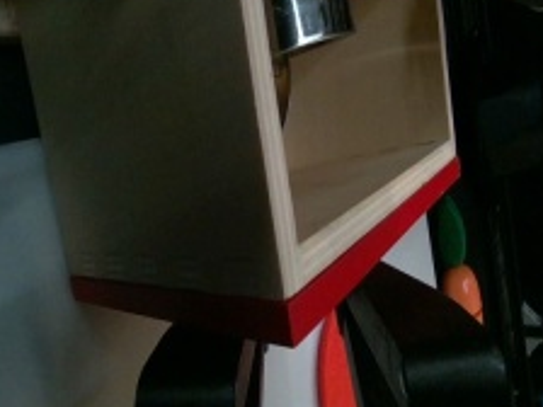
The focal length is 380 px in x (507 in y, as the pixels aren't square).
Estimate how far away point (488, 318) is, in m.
0.512
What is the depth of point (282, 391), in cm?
16.9
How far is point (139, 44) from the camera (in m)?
0.071
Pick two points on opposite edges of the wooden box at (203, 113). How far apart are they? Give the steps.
Physical size ~ 12.1 cm
Edge pixels: (41, 131), (446, 87)
Size in pixels = sqrt((446 - 41)**2 + (131 - 87)**2) = 407 px
